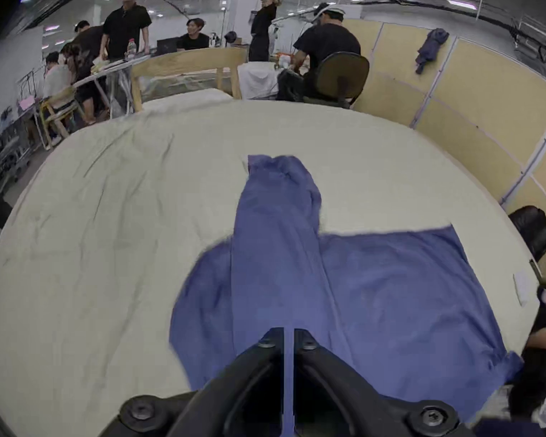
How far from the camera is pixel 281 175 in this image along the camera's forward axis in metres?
0.393

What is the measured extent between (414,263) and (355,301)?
15.2 cm

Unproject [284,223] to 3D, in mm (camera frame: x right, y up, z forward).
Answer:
(18, -7, 311)

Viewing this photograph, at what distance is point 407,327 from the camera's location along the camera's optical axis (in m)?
0.219

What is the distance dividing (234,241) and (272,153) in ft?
0.945

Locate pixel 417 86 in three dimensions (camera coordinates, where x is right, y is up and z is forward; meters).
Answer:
(1.214, 1.215, 1.259)

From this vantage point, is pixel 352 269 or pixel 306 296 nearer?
pixel 306 296

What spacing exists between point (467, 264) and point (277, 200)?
44.0 cm

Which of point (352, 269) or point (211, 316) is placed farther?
point (352, 269)

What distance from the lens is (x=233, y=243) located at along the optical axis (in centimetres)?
28.3

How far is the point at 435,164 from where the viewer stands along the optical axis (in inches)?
26.34

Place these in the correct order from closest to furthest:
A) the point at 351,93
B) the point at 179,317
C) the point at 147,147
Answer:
the point at 179,317 < the point at 147,147 < the point at 351,93

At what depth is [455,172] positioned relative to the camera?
68.5 cm

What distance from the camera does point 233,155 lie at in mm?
473

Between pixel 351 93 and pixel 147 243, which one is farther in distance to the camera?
pixel 351 93

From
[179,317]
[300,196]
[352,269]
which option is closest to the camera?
[179,317]

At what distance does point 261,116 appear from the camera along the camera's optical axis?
26.65 inches

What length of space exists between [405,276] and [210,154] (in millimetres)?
483

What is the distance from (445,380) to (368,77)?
2.618 m

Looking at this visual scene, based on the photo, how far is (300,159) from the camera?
1.605 feet

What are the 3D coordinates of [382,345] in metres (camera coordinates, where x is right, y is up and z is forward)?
(0.140, -0.163, 0.203)

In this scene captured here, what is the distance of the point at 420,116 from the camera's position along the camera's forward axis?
51.50 inches

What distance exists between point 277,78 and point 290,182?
1680 mm
